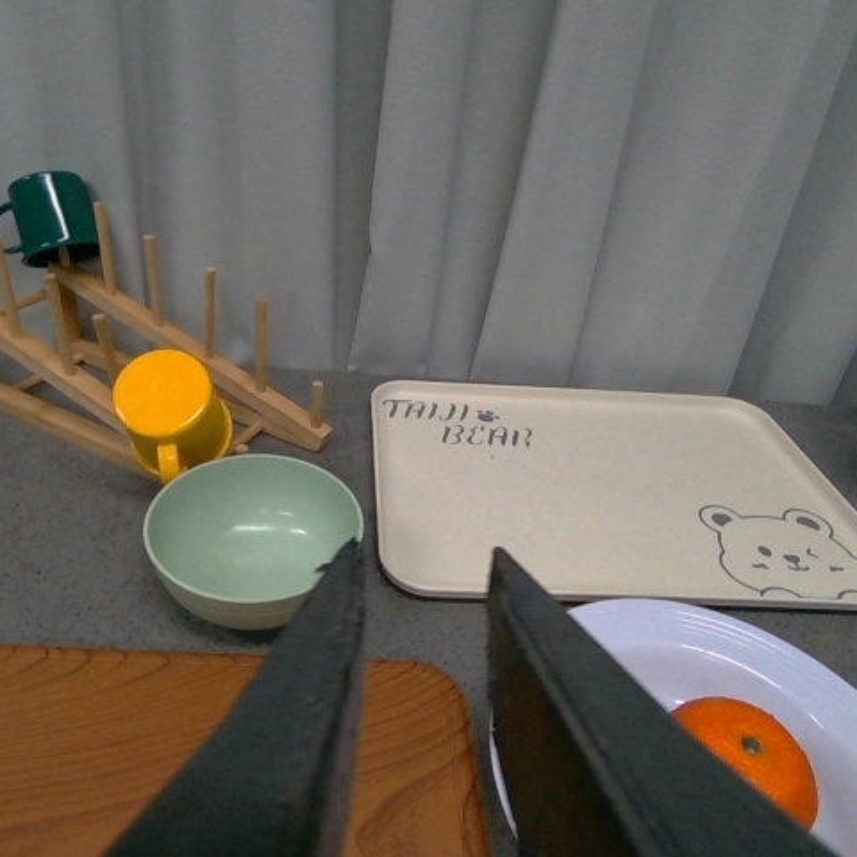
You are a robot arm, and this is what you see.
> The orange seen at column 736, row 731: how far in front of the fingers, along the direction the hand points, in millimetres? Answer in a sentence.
The forward distance from the fingertips along the gripper's axis to the orange seen at column 736, row 731 is 139 millimetres.
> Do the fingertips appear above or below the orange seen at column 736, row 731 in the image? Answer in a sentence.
In the image, the fingertips are above the orange seen at column 736, row 731.
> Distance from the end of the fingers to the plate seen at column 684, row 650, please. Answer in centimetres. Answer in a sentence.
The straight-line distance between the gripper tips and the plate seen at column 684, row 650 is 40 centimetres.
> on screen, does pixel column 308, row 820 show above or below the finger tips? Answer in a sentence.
In the photo, pixel column 308, row 820 is below the finger tips.
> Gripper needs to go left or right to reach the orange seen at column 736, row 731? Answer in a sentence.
Measured against the claw, the orange seen at column 736, row 731 lies right.
